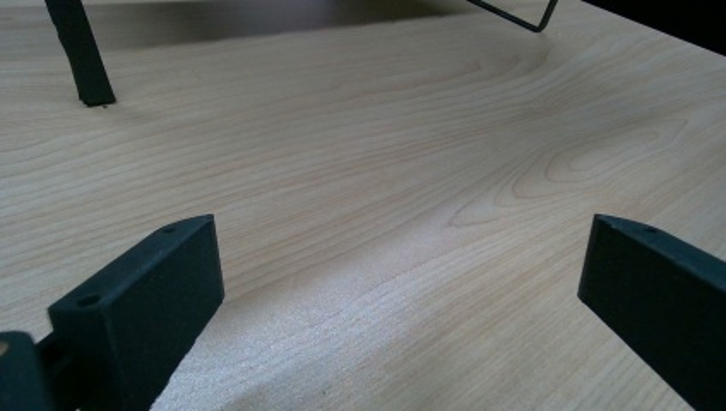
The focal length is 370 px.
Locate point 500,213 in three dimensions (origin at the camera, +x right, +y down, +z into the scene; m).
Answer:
(0.056, 0.003, 0.152)

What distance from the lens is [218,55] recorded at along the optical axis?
0.711 feet

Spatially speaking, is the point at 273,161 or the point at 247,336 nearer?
the point at 247,336

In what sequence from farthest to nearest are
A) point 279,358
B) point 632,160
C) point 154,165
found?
point 632,160, point 154,165, point 279,358

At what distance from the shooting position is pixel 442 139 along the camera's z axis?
186 millimetres

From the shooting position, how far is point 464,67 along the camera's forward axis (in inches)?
10.03

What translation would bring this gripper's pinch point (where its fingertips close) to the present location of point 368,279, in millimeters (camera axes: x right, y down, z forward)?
(-8, 16, 6)

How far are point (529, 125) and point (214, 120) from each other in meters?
0.166

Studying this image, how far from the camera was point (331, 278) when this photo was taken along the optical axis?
11.8cm

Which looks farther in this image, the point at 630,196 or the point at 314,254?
the point at 630,196

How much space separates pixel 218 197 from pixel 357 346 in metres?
0.074

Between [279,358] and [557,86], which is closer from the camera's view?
[279,358]

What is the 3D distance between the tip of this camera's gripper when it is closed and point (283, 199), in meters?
0.049

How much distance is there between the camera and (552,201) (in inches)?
6.38

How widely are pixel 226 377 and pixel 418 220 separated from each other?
8.4cm

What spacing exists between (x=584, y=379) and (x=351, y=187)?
100 mm

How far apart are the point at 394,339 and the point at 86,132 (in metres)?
0.147

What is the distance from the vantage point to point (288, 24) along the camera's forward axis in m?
0.265

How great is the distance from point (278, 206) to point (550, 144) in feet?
0.484

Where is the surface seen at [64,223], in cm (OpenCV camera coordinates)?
(-9.6, 0.6, 11.8)

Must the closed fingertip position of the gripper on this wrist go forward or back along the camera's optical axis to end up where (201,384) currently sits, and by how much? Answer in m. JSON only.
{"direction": "back", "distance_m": 0.023}

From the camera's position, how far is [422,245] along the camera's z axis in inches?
5.26

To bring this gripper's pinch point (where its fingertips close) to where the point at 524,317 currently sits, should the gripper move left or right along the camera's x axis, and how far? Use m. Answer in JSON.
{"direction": "right", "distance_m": 0.042}

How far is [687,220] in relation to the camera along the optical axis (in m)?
0.166

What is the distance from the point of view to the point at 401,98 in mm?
210

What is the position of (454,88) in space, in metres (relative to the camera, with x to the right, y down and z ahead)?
(0.056, -0.073, 0.229)

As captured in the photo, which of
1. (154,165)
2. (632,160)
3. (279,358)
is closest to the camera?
(279,358)
